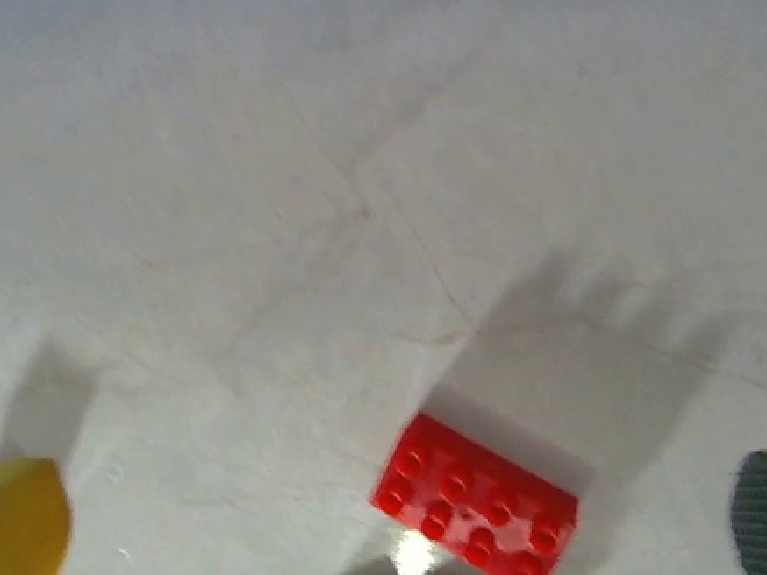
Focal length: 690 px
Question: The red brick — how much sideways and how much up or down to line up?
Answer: right by 27 mm and down by 107 mm

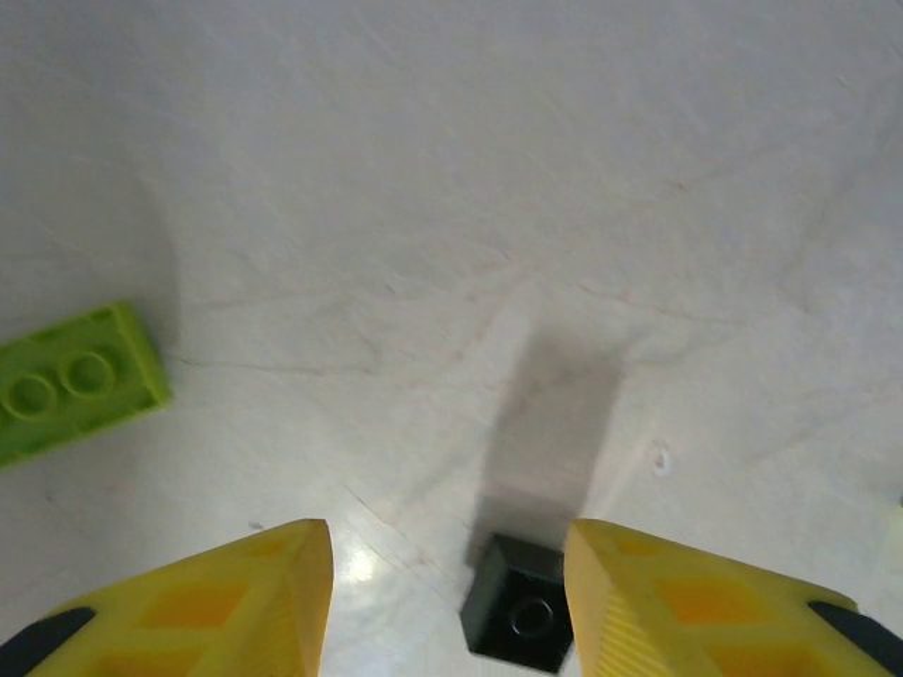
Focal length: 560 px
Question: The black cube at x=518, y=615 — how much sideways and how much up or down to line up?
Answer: right by 22 mm and down by 77 mm

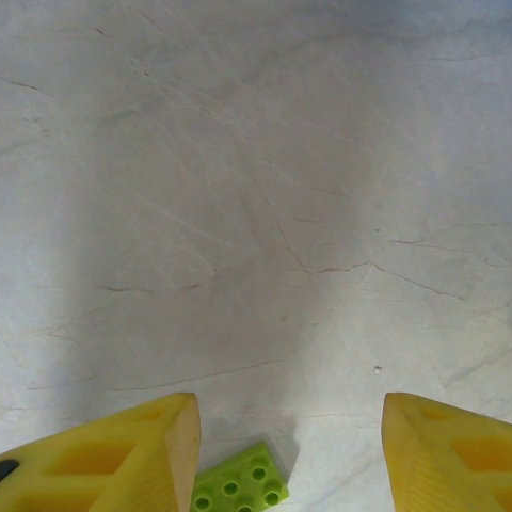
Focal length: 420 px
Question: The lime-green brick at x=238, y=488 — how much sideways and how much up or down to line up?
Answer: left by 26 mm and down by 134 mm

